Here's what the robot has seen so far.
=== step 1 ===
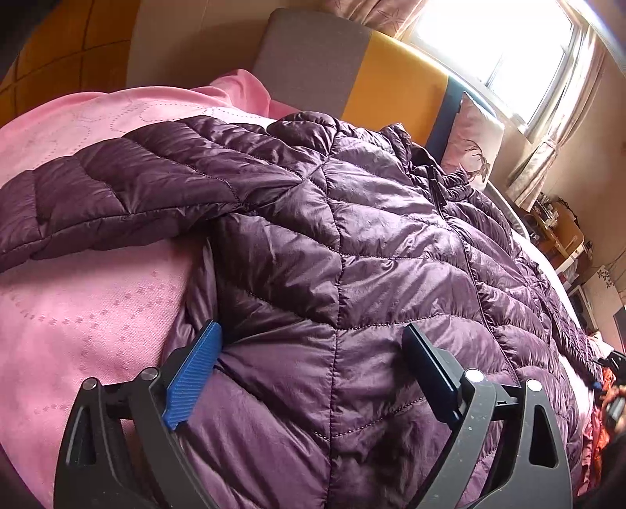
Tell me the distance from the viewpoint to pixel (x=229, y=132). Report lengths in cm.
19.1 cm.

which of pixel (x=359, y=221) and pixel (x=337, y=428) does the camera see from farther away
Pixel (x=359, y=221).

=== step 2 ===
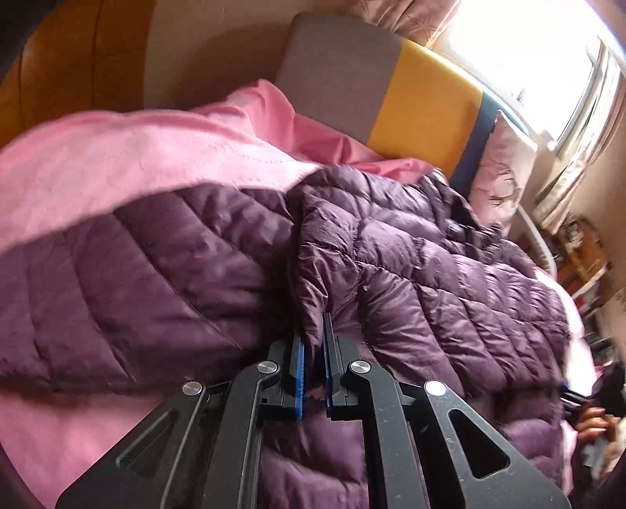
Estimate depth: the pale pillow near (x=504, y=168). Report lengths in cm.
70.8 cm.

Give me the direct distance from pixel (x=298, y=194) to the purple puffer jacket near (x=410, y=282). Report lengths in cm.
12.4 cm.

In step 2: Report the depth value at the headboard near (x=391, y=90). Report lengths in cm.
67.9 cm.

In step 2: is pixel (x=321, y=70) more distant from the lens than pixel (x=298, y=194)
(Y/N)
Y.

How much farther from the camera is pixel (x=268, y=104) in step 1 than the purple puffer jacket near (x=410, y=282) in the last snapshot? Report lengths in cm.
53.1 cm.

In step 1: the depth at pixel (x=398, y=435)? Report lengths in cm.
8.6 cm.

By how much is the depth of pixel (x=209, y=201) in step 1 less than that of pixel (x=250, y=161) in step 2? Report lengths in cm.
14.1 cm.

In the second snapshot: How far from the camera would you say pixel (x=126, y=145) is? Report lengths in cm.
23.5 cm.

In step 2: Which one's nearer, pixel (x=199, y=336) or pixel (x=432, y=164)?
Pixel (x=199, y=336).

